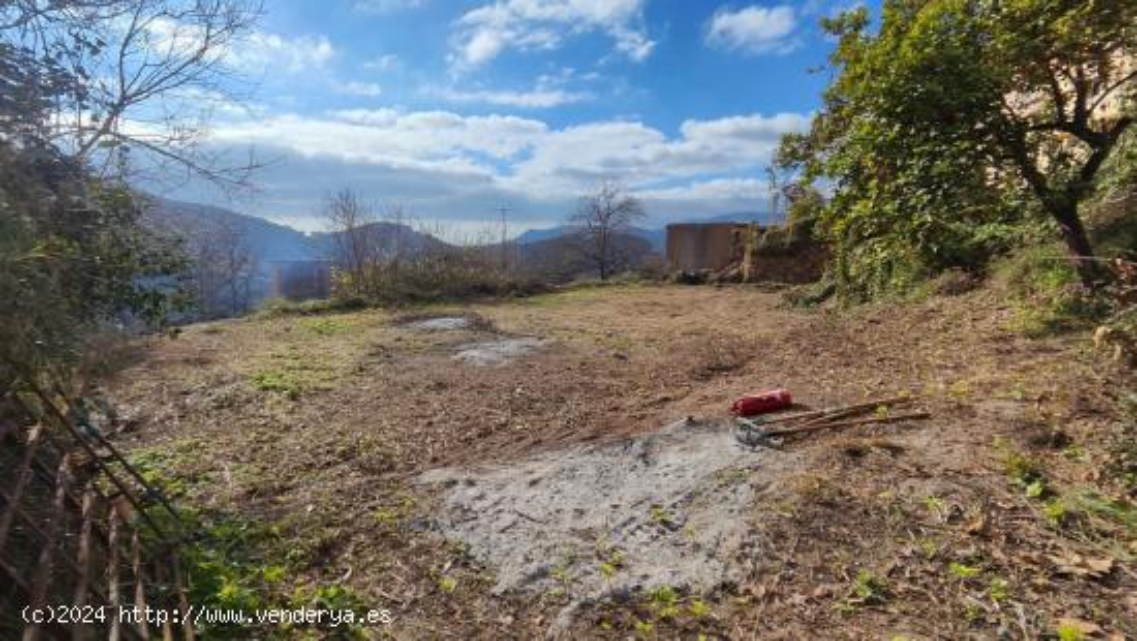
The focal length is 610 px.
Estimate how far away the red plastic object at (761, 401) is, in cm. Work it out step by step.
Endpoints: (730, 409), (793, 398)
Physical span ≈ 37.8 cm
Apparent span = sqrt((793 - 730)^2 + (409 - 398)^2) = 64 px
Distance from the camera = focal length * physical span / apparent span = 610 * 37.8 / 64 = 360.3 cm
